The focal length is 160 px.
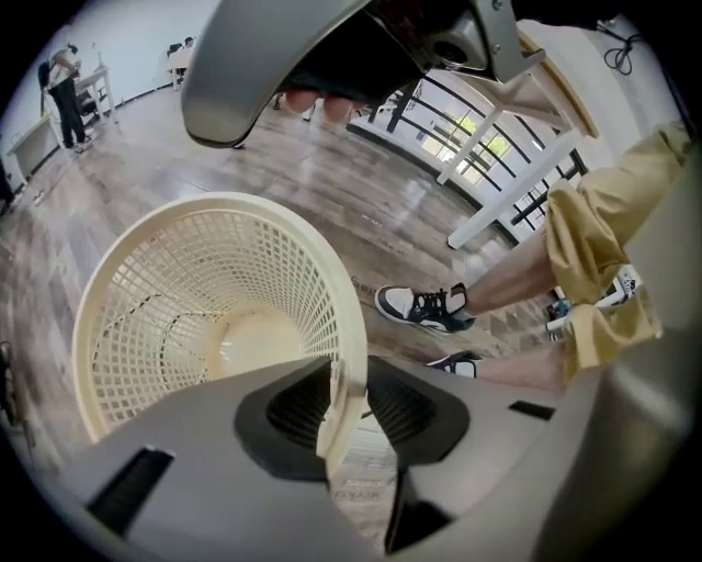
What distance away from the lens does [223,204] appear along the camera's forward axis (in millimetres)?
125

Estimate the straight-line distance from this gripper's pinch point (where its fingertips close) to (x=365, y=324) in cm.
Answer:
31.1

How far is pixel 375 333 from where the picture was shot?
0.410 m

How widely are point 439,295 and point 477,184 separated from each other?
54.24 inches

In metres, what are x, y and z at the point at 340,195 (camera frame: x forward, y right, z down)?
(0.596, -0.037, -0.320)

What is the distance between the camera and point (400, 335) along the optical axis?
1.414 ft

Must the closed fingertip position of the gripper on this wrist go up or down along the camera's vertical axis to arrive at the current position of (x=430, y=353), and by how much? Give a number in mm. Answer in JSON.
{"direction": "down", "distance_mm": 172}

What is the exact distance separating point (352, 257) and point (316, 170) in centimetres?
45.5

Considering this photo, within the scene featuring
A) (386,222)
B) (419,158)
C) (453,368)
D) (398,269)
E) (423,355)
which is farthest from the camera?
(419,158)

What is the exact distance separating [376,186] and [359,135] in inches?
28.12

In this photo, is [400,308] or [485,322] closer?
[400,308]

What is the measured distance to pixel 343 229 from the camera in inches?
20.56

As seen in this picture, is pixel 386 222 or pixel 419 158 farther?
pixel 419 158

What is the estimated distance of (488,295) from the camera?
12.22 inches

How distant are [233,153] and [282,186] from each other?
0.354 m

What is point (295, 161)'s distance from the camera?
0.617m

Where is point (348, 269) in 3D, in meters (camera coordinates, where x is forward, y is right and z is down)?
(0.462, -0.005, -0.025)

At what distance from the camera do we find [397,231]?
0.612 metres

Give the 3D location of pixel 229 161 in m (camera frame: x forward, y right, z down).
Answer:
(0.500, -0.495, -0.480)

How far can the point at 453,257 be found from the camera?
2.203 ft

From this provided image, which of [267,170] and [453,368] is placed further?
[267,170]

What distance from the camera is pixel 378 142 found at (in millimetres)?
1014

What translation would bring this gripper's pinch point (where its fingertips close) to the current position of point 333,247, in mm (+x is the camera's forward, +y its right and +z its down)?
(368, -55, -145)

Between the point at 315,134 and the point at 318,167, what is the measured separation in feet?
1.441

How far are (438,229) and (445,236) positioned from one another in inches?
2.01

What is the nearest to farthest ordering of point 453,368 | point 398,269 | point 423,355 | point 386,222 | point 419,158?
point 453,368 → point 423,355 → point 398,269 → point 386,222 → point 419,158

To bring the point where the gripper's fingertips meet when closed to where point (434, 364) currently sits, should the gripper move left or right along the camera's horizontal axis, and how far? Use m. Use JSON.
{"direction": "right", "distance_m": 0.220}
